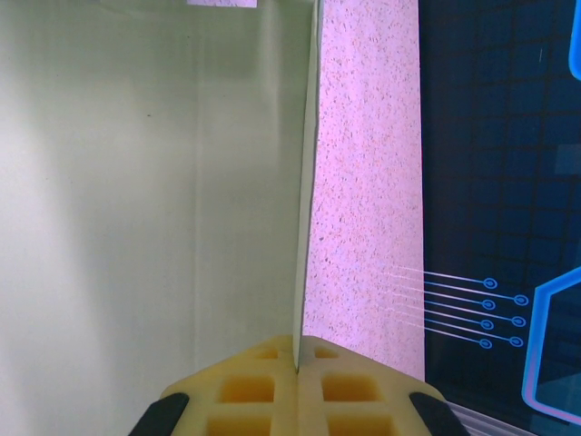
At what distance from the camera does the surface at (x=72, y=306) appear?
13.4 cm
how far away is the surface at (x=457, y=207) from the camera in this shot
48.4 cm
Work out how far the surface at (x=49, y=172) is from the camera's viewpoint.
12.4 cm
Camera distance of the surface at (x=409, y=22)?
37.6 cm
